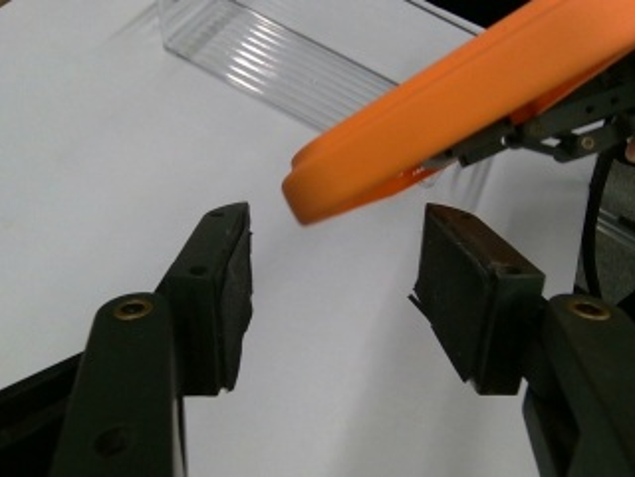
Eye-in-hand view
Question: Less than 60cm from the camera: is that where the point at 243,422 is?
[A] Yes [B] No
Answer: A

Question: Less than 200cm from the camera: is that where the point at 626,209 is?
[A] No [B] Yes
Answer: B

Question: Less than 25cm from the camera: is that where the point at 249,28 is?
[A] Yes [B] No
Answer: B

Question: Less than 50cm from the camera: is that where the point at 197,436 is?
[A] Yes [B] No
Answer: A

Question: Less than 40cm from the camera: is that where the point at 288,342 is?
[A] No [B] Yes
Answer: B

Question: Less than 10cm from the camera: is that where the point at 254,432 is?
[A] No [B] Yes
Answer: A

